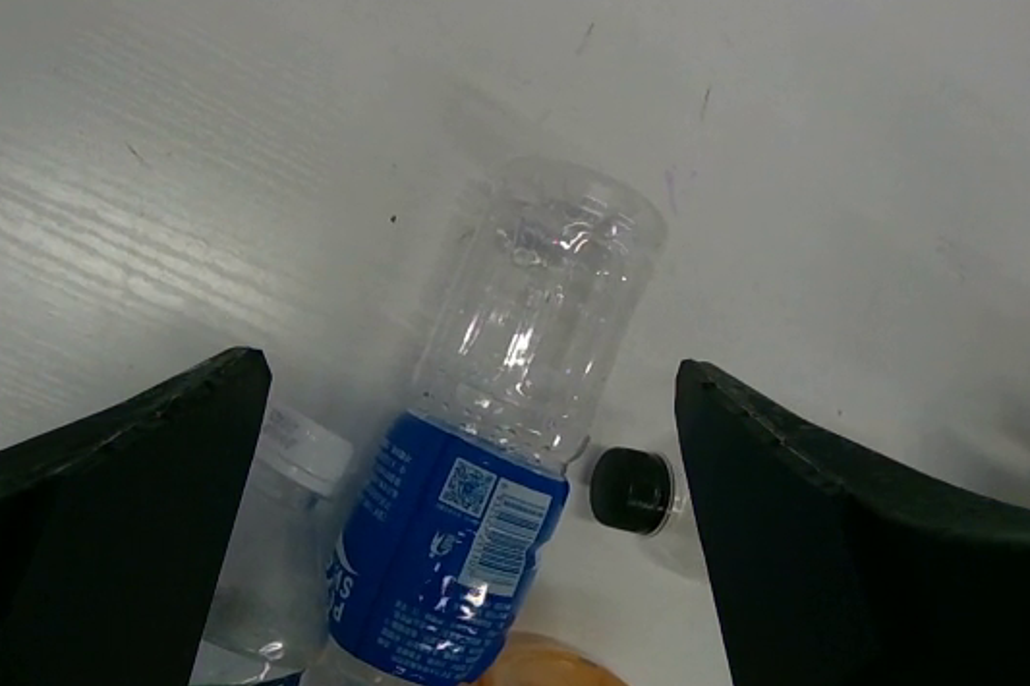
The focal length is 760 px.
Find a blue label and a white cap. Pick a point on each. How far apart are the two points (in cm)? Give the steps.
Blue label: at (451, 522), depth ≈ 21.9 cm
White cap: at (300, 449), depth ≈ 21.7 cm
Offset across the image ≈ 4.8 cm
Depth offset = 21.9 - 21.7 = 0.2 cm
Straight-line distance = √(offset across the image² + depth offset²) = √(4.8² + 0.2²) = 4.8 cm
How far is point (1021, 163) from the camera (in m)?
0.422
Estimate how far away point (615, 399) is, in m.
0.312
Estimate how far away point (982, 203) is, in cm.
40.7
